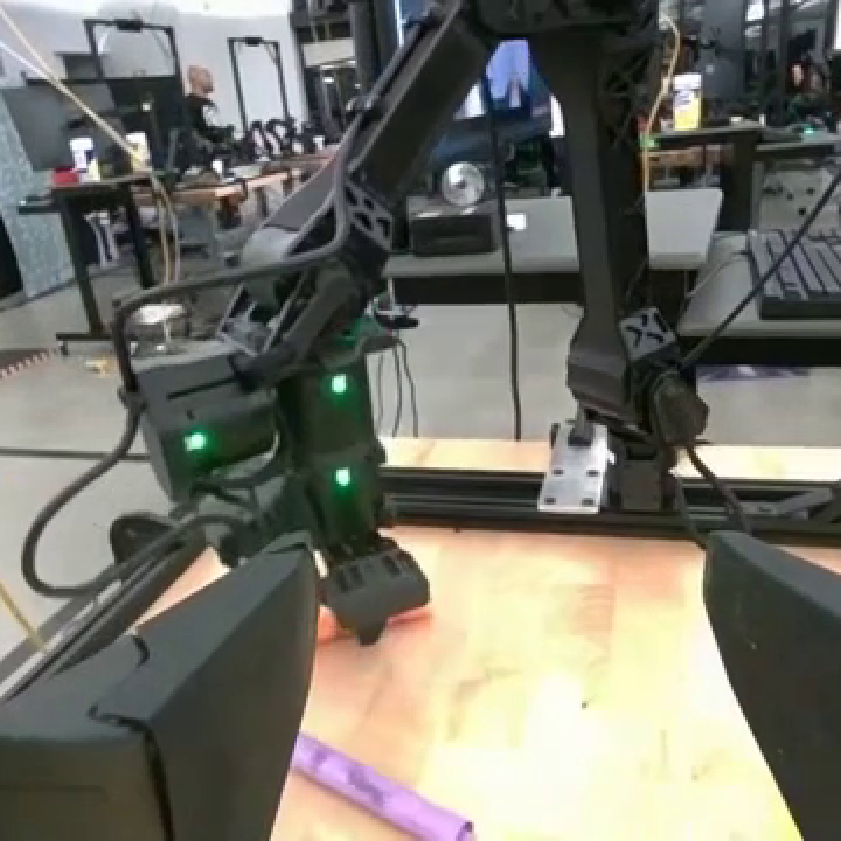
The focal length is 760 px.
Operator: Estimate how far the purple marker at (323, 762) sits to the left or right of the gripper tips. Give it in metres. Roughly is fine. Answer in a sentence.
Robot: The side-to-side move that centers the gripper on the purple marker at (323, 762) is 0.07 metres to the left.
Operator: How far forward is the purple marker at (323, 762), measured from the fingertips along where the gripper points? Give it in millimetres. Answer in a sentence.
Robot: Only counting the approach direction, the purple marker at (323, 762) is forward of the fingertip plane by 234 millimetres.
